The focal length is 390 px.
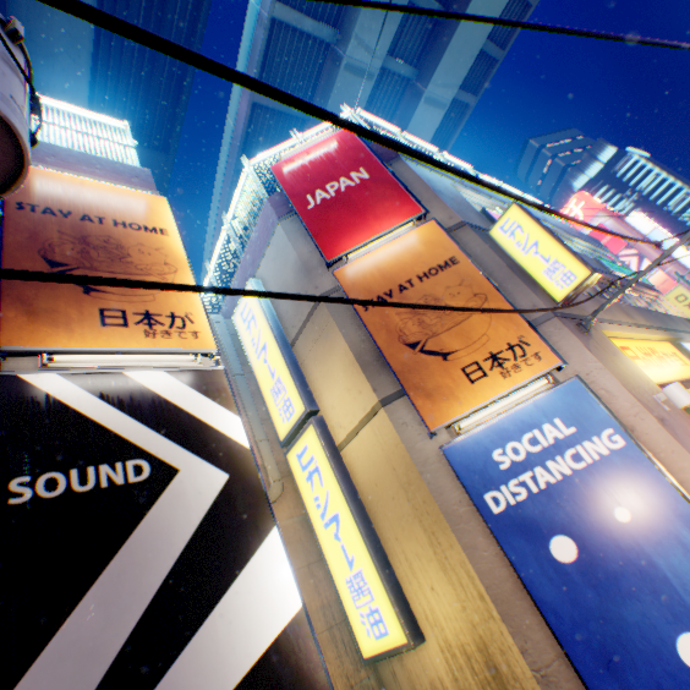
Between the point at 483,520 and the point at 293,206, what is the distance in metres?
8.55

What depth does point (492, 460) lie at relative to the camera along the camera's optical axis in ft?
21.0

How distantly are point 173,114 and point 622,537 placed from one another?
24.5 m

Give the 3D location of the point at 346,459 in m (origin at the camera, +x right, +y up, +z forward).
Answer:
(0.03, -2.44, 8.26)

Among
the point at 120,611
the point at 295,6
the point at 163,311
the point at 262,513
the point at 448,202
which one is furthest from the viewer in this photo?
the point at 295,6

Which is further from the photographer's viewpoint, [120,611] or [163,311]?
[163,311]

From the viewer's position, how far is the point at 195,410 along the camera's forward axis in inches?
206

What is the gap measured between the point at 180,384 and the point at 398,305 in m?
3.80

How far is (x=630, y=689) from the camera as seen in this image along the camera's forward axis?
479cm

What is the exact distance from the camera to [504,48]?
78.9 ft

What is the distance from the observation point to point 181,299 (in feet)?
21.5

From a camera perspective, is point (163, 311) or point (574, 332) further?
point (574, 332)

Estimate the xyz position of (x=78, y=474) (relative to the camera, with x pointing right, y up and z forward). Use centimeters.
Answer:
(-279, -136, 402)

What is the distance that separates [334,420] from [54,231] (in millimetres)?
6077

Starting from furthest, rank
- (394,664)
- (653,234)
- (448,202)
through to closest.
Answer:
(653,234), (448,202), (394,664)

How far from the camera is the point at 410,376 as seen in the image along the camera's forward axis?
744 centimetres

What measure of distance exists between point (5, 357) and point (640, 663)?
866cm

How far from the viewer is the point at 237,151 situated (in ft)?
71.1

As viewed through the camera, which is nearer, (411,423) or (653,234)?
(411,423)

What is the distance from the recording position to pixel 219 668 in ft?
11.5

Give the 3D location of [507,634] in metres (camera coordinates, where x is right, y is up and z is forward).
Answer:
(2.30, -4.11, 5.48)

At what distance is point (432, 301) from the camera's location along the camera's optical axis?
8.14m

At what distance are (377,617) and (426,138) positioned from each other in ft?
82.5
